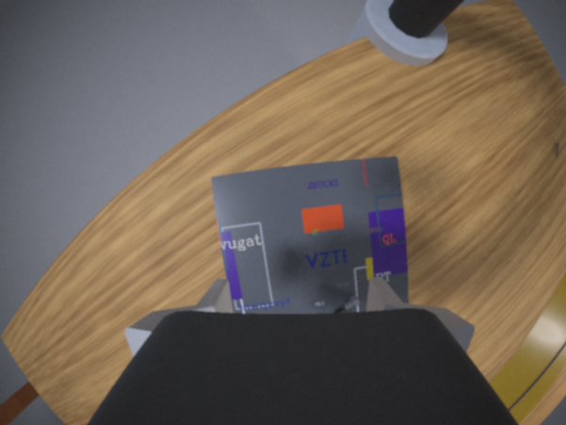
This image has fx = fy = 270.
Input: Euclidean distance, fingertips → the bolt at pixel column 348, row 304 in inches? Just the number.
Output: 3.5
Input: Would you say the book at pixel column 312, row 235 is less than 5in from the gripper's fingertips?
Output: Yes
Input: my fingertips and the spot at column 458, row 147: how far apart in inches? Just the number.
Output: 8.5
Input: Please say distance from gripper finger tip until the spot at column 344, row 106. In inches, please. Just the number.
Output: 6.6
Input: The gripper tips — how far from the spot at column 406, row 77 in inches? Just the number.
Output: 8.7
